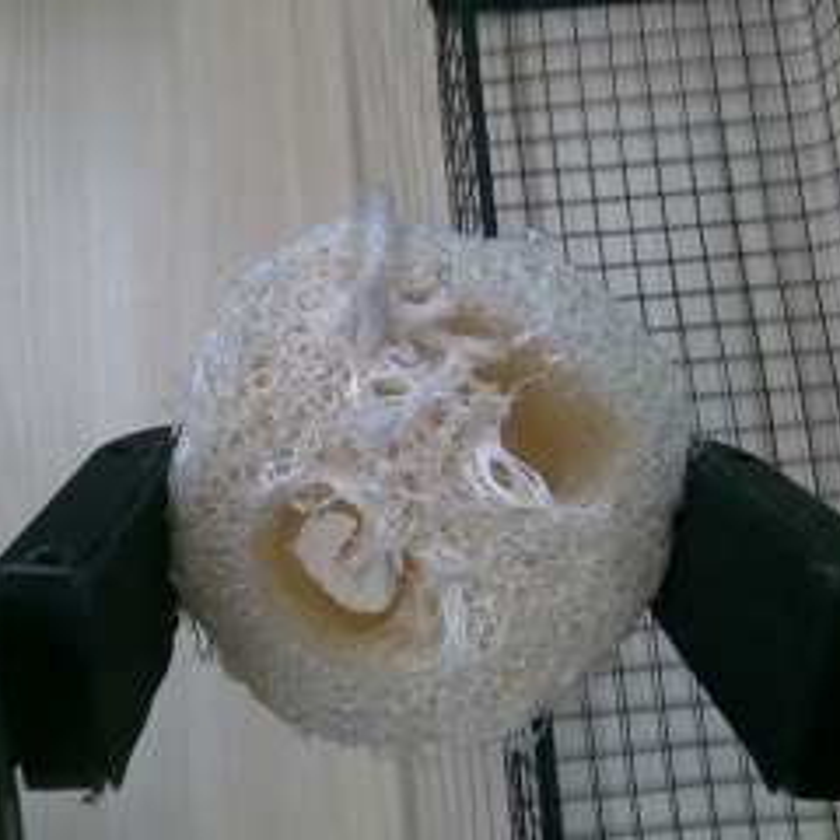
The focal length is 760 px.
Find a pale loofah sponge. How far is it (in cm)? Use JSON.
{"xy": [432, 442], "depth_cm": 7.0}
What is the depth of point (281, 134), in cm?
29.4
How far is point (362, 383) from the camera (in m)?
0.068
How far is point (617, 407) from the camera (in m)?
0.071
